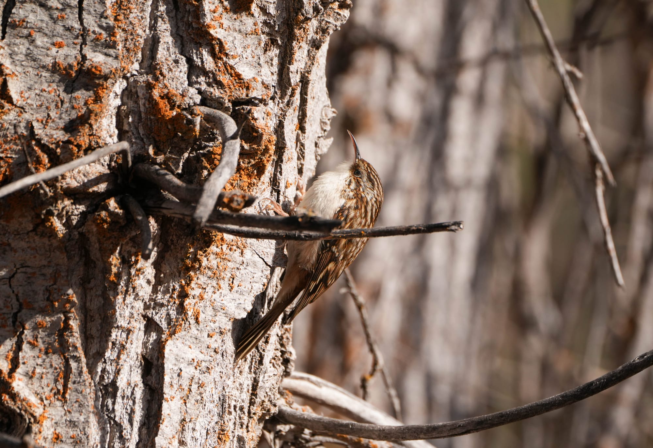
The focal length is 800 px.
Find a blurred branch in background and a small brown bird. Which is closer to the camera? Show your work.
Blurred branch in background: at (372, 349), depth ≈ 34.7 cm
Small brown bird: at (327, 254), depth ≈ 41.2 cm
Depths: 34.7 < 41.2
Answer: blurred branch in background
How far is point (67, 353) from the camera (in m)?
0.255
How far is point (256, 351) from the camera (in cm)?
29.0
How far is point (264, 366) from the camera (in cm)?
29.5
